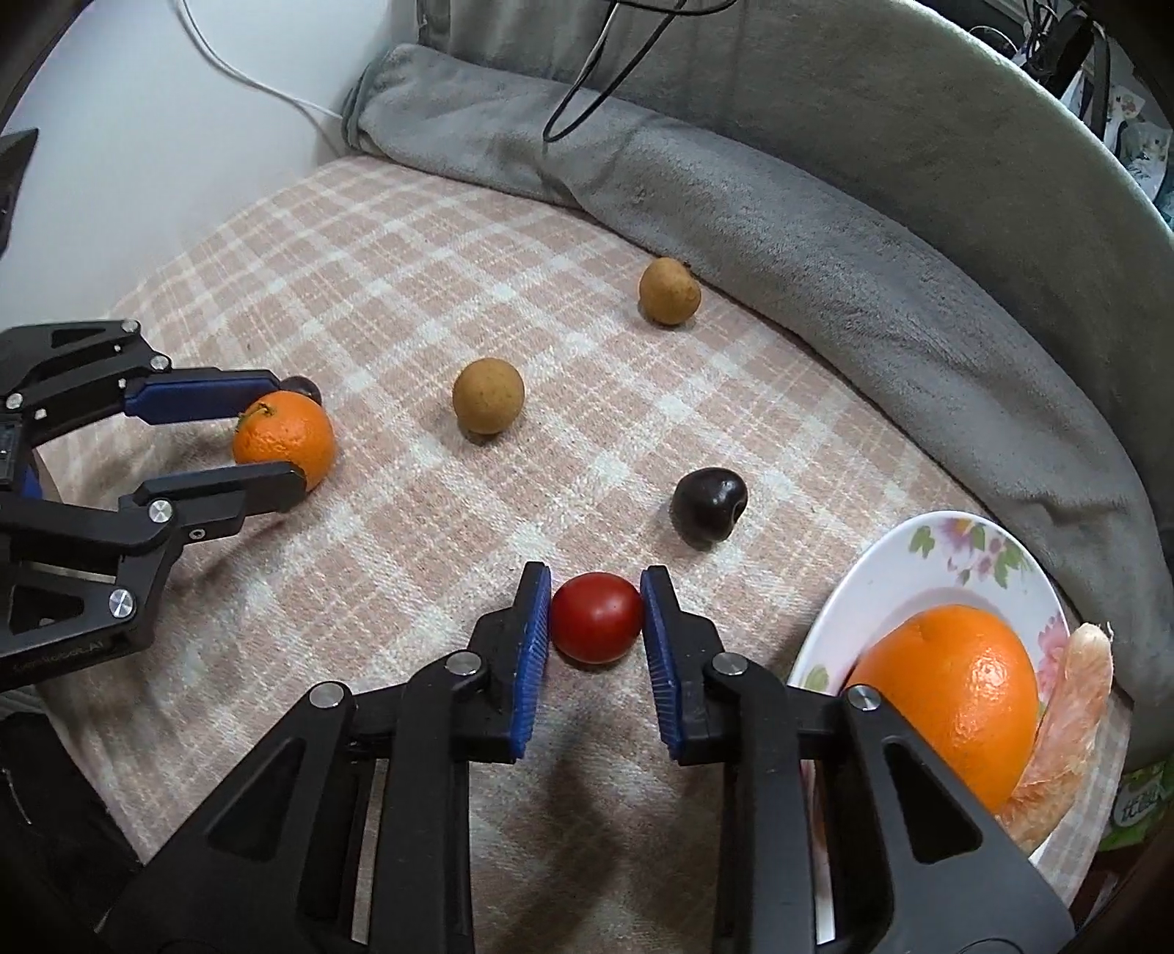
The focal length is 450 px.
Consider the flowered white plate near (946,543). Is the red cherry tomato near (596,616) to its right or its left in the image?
Left

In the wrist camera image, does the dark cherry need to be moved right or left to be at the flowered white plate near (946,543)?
Right

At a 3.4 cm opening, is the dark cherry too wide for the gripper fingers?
Nope

